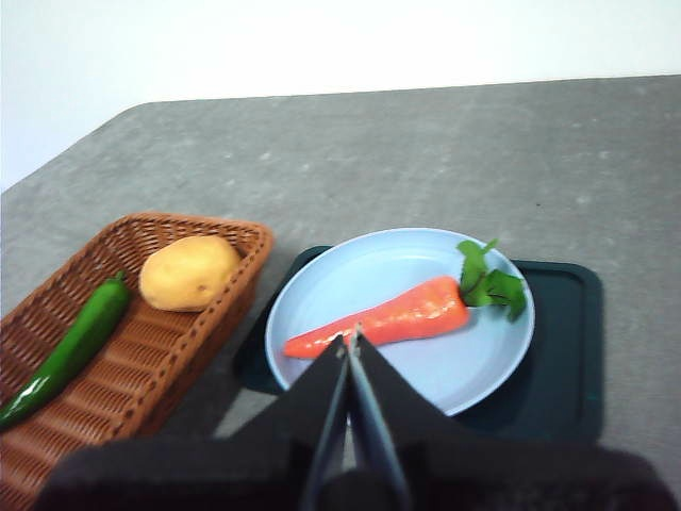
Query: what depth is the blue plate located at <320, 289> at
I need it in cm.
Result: It's roughly 41.2 cm from the lens.
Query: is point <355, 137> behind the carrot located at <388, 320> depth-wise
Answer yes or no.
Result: yes
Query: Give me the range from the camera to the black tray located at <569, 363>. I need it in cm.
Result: Maybe 32.4 cm.
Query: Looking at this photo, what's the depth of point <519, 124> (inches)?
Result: Estimated at 22.9 in.
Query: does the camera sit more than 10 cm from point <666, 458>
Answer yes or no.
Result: yes
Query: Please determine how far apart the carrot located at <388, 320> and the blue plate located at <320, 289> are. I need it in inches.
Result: Estimated: 3.5 in.
